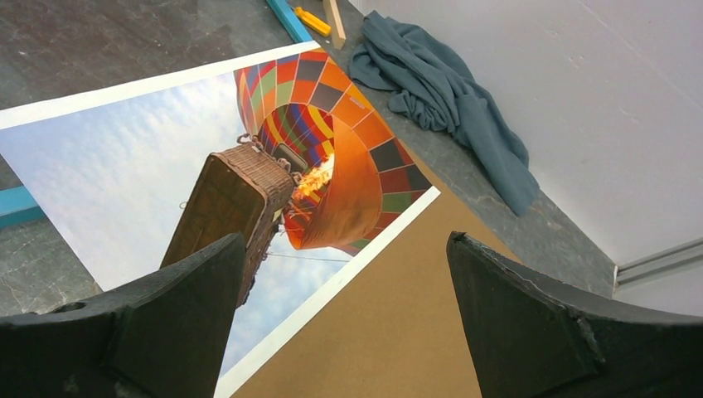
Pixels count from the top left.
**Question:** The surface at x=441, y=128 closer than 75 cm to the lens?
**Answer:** yes

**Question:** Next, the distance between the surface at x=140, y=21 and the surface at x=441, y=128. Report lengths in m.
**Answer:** 0.455 m

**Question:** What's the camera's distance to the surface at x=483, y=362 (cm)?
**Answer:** 11.1 cm

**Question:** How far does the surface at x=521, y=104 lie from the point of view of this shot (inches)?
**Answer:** 25.3 in

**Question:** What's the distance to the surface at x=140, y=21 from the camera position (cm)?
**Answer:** 44.8 cm

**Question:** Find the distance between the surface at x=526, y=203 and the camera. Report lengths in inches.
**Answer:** 23.4 in

